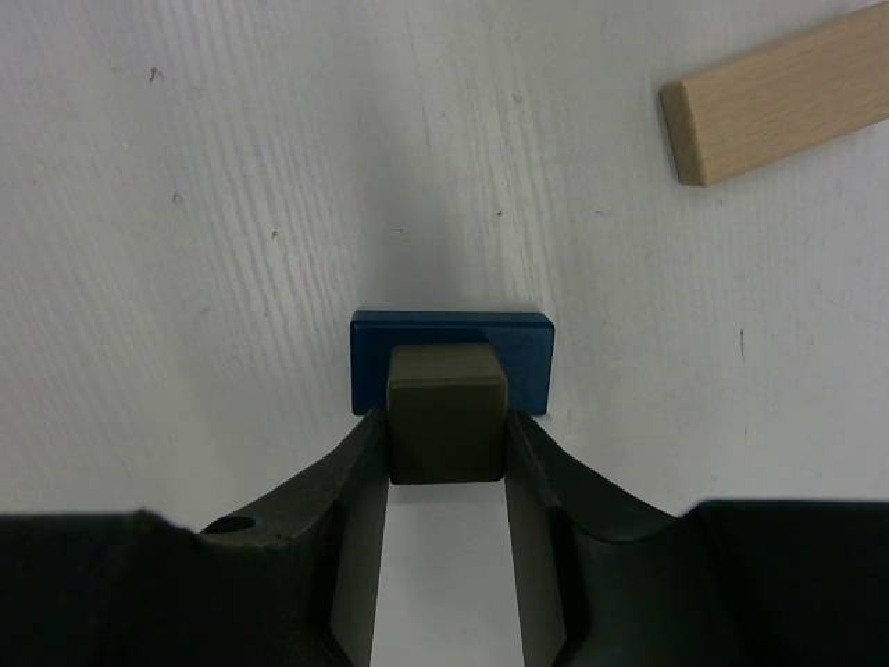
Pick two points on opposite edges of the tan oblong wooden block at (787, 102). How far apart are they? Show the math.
Physical size ≈ 2.9 cm
Opposite edges: (767, 46), (805, 148)
Size in pixels = √((805 - 767)² + (148 - 46)²) = 109 px
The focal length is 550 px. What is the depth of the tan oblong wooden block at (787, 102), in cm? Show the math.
Depth = focal length · physical size / size in pixels = 550 · 2.9 / 109 = 14.6 cm
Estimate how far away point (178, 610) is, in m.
0.037
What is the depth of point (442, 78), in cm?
14.5
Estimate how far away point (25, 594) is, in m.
0.031
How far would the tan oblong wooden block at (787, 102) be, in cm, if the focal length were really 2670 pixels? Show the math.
Depth = focal length · physical size / size in pixels = 2670 · 2.9 / 109 = 71.0 cm
